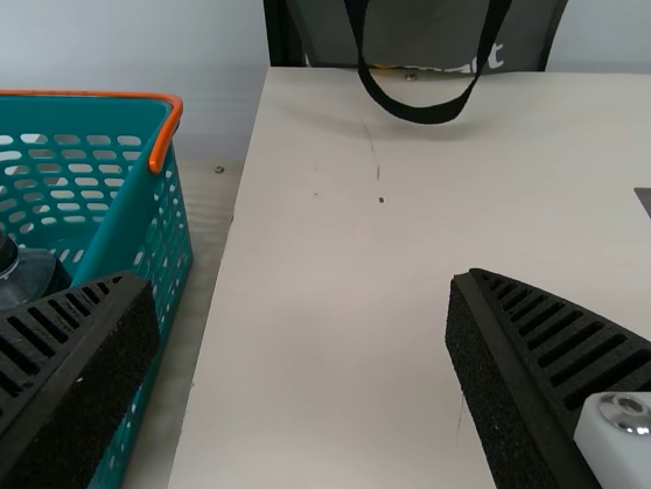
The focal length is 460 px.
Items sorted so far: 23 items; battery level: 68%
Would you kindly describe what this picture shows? Two black gripper fingers reach over a plain white surface, with a perforated plastic basket on the left and a dark item with a black strap at the far end.
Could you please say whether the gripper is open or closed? It is open.
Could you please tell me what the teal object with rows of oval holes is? It is a plastic basket with an orange handle.
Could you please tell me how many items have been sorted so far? 23 items
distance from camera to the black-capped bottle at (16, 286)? Approx. 14.0 inches
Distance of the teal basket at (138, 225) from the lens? Approx. 13.8 inches
